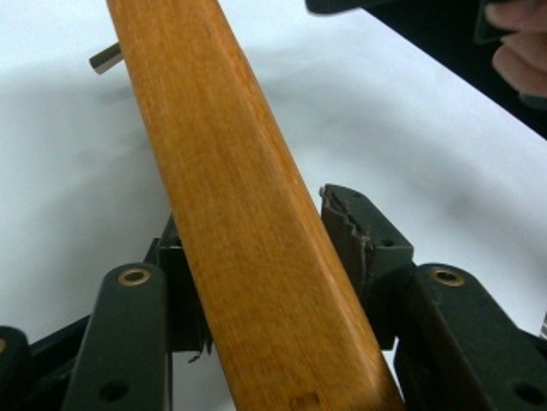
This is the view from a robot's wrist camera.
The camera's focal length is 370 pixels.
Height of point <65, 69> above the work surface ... 0.0 cm
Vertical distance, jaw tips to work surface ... 6.4 cm
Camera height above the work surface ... 14.9 cm
